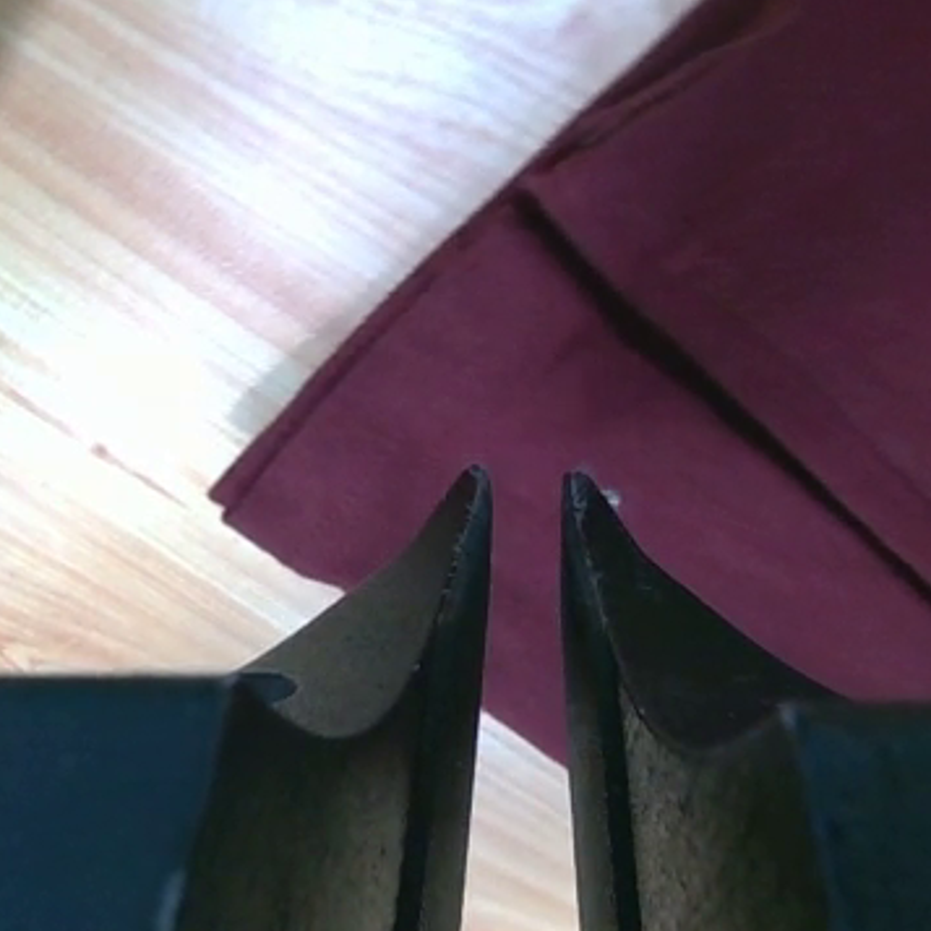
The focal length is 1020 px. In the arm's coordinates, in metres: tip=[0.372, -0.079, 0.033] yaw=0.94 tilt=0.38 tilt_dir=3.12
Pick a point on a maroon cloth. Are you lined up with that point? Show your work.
Maroon cloth: pixel (927, 290)
Where the gripper would land: (548, 435)
Error right in the picture ≈ 0.052 m
Error up in the picture ≈ 0.032 m
Picture right, in the arm's axes = (cos(yaw), sin(yaw)) = (cos(0.94), sin(0.94)) = (0.590, 0.808)
Picture up, in the arm's axes = (-sin(yaw), cos(yaw)) = (-0.808, 0.590)
Move = error right × picture right + error up × picture up = 0.052 × (0.590, 0.808) + 0.032 × (-0.808, 0.590) = (0.005, 0.061) m
New position = tip + move = (0.372, -0.079) + (0.005, 0.061) = (0.377, -0.018) m
Length of the move = √(0.005² + 0.061²) = 0.061 m
Lined up (within 0.02 m)? 0.061 ≥ 0.02, so no
